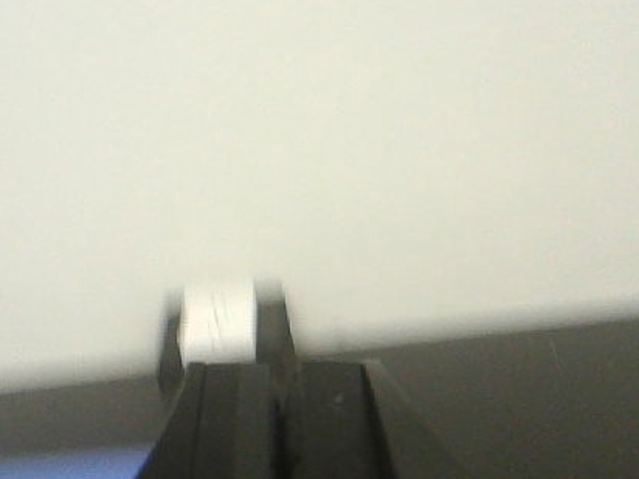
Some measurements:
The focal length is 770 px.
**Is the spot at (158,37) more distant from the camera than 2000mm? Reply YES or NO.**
NO

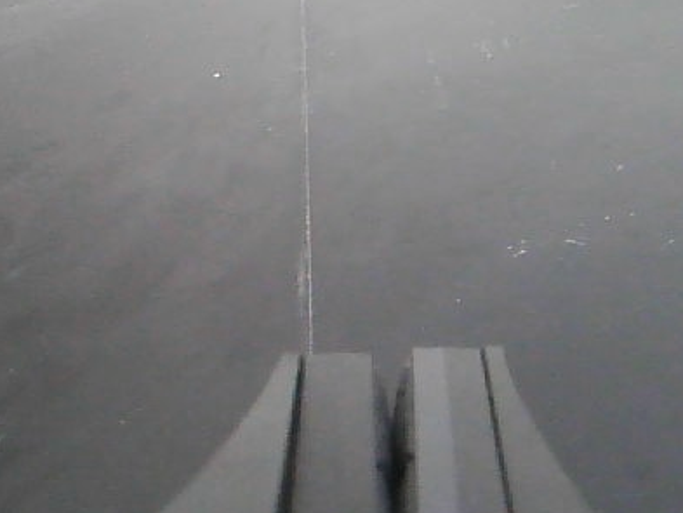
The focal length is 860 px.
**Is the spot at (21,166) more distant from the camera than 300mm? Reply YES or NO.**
YES

